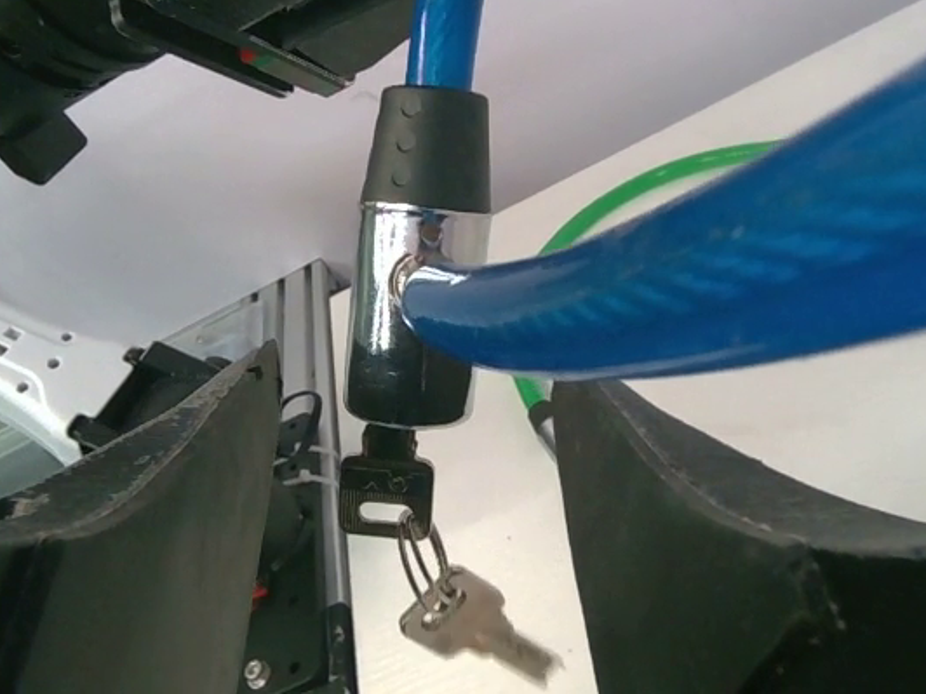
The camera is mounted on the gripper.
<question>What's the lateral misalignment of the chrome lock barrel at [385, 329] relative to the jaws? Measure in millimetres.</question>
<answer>5 to the left</answer>
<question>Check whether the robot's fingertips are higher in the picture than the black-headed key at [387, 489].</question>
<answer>yes</answer>
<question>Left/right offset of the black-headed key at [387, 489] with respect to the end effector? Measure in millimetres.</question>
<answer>5 to the left</answer>
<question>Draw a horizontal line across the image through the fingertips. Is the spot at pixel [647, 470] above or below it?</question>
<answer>below</answer>
